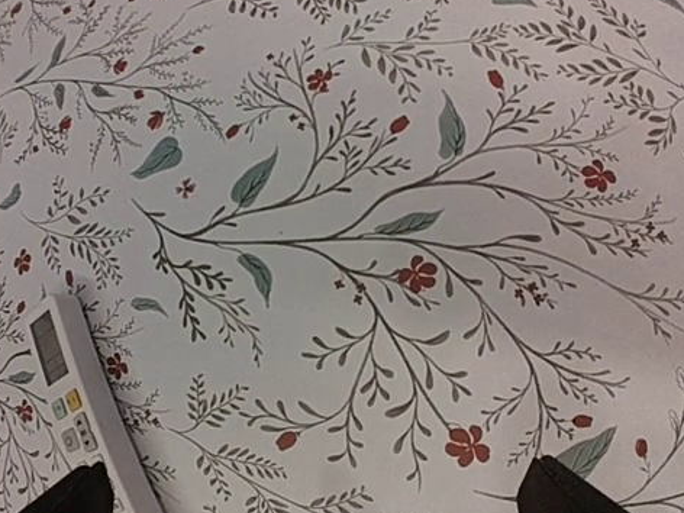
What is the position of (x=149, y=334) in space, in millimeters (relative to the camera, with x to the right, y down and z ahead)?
(-98, 40, 238)

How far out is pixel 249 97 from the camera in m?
0.24

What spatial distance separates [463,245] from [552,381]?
2.70 inches

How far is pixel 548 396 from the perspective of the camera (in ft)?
0.61

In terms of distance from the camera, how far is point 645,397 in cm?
17.5

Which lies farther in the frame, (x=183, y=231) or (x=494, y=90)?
(x=183, y=231)

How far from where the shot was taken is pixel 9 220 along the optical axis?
28.0cm

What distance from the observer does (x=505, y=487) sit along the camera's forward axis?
7.30 inches

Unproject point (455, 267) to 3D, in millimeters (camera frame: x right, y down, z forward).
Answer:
(48, 5, 204)

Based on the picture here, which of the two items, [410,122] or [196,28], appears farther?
[196,28]

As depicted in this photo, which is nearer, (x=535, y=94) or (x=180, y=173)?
(x=535, y=94)

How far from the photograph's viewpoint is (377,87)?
224 mm

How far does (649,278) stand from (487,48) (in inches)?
4.99

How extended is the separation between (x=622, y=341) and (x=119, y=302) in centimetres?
24.4

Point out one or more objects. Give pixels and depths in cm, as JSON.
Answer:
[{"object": "remote control", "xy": [92, 428], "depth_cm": 21.7}]

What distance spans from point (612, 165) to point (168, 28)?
0.25 meters

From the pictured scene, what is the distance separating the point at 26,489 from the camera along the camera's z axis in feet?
0.82

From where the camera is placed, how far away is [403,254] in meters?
0.21
